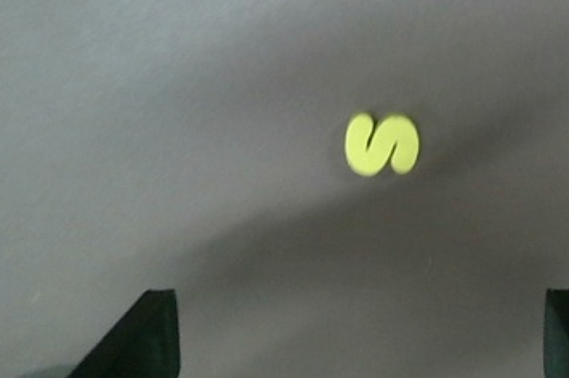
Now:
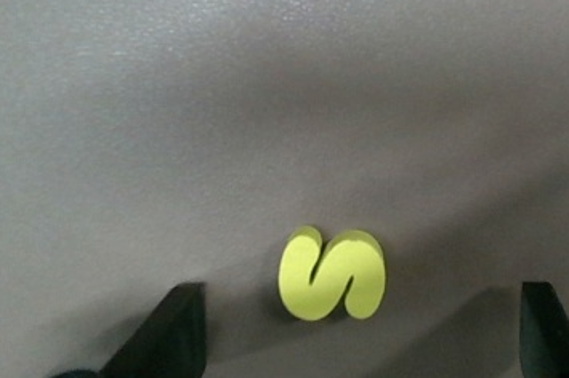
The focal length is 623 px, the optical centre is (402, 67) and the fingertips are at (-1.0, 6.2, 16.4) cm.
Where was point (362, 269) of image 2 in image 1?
[402, 137]
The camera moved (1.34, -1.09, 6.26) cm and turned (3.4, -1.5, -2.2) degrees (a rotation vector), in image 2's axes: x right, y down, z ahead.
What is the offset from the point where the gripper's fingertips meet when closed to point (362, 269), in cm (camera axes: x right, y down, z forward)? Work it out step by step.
In image 1: (402, 137)
Lens distortion: small
Corrected for the turn = (402, 137) rotated by (-3.4, 1.5, 2.2) degrees = (415, 175)
Parallax in y = 175 - 269 = -94 px
Pixels from centre = 175 - 67 = 108 px
Depth = (focal length * move down - pixels from centre * move ahead) / parallax = (623 * (-1.09) - 108 * 6.26) / (-94) = (-679.07 - 676.08) / (-94) = -1355.15 / (-94) = 14.4 cm
Right of the camera = (x - centre x) * depth / focal length = (362 - 402) * 14.4 / 623 = -0.9 cm
Down from the camera = (y - centre y) * depth / focal length = (269 - 67) * 14.4 / 623 = 4.7 cm
From the fingertips = (right, down, depth) - fingertips = (-0.9, 4.7, 14.4) - (-1.0, 6.2, 16.4) = (0.1, -1.5, -2.0) cm
Would closing now pinch that exact spot? maybe
